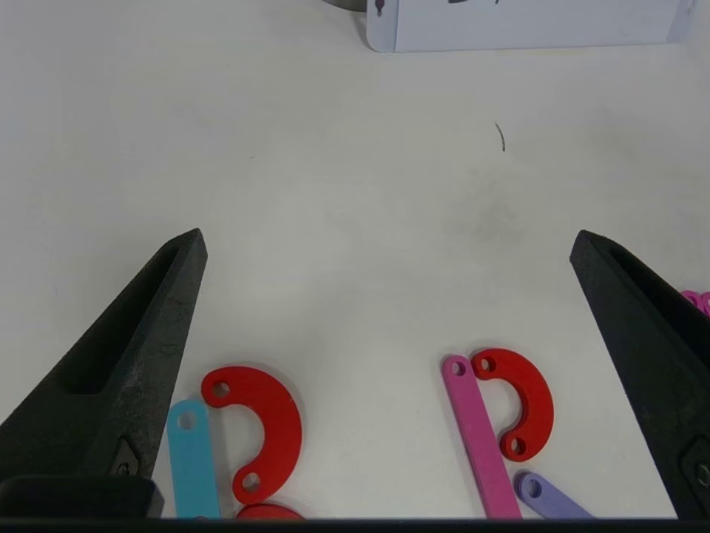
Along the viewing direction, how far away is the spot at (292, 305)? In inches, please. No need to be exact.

Approximately 11in.

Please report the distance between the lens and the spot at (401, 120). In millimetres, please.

Looks like 362mm.

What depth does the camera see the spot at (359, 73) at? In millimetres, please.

370mm or so.

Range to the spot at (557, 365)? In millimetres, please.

The spot at (557, 365) sits about 317mm away.

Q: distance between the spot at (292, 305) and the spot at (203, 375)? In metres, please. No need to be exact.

About 0.06m, straight-line.

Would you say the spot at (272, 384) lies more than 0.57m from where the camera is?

No.

